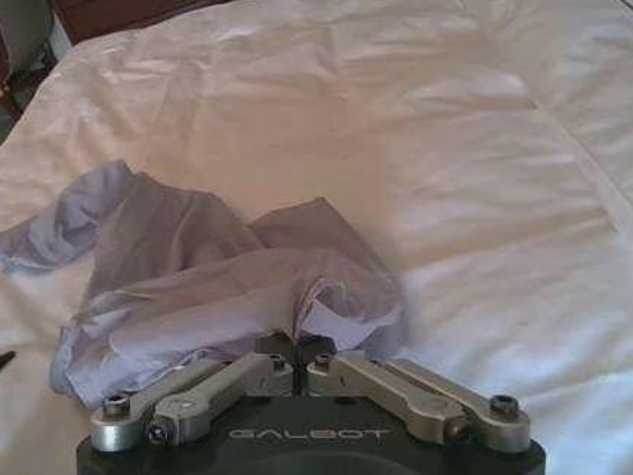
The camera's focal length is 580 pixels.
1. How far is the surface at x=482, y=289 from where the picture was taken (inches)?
Approx. 23.4 inches.
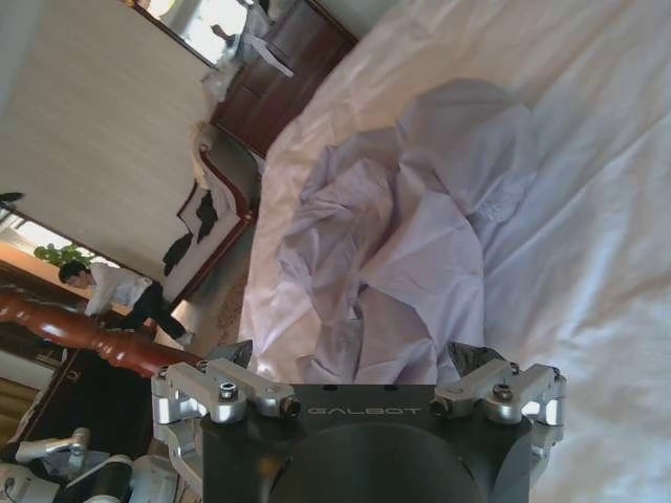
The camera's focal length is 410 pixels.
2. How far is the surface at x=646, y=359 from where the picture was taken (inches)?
Approx. 12.2 inches.
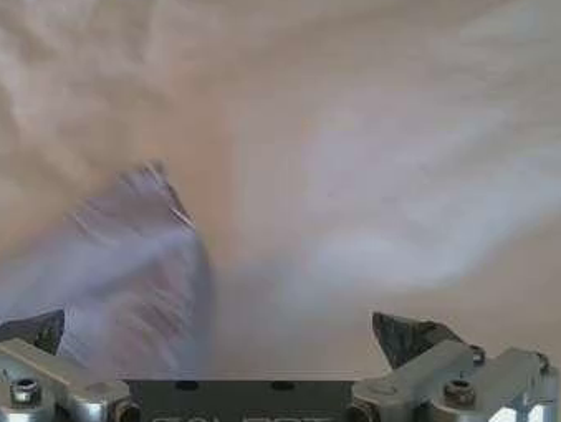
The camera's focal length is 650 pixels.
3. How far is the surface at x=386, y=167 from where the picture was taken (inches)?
Approx. 14.9 inches.
